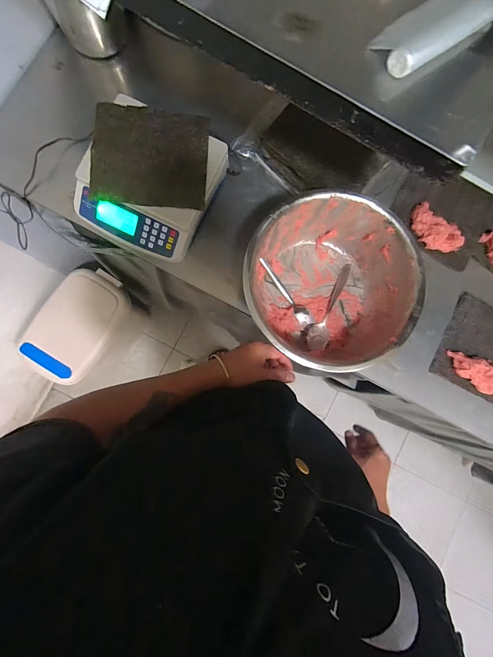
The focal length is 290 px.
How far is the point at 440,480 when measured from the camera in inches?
54.24

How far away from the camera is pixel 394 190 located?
1.904 feet

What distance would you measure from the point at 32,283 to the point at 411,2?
1.02 meters

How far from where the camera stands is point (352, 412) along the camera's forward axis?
1.38m

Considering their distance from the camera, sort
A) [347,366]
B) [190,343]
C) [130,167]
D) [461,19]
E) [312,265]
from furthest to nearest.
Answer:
[190,343]
[312,265]
[130,167]
[347,366]
[461,19]

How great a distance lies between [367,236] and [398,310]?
145mm

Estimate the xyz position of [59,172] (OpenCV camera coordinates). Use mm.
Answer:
(-377, -313, 582)

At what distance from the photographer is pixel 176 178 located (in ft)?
1.66

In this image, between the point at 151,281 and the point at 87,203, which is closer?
the point at 87,203

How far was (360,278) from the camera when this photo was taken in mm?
578

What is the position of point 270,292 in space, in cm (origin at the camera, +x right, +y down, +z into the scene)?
(4.7, -7.1, 57.2)

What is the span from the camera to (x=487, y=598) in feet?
4.54

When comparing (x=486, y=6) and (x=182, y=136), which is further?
(x=182, y=136)

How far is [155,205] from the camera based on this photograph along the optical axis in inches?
19.82

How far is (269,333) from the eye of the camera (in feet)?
1.46

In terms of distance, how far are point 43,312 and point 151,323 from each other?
47.8cm

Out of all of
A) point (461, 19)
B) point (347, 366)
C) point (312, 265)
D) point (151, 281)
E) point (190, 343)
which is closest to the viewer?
point (461, 19)

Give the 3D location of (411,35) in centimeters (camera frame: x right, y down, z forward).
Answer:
(15.8, -28.0, 27.7)

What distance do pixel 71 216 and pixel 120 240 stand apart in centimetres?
11.3

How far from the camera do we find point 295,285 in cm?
57.4

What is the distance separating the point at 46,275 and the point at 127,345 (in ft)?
1.51

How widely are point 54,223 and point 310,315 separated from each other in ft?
1.94

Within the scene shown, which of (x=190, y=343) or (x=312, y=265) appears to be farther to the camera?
(x=190, y=343)
